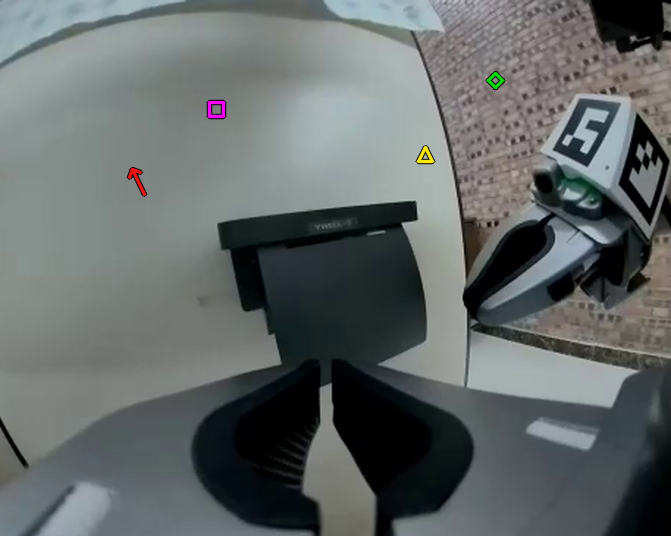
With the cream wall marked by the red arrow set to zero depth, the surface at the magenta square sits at 2.8 cm.
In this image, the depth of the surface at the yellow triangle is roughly 34.0 cm.
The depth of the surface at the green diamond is 125.5 cm.
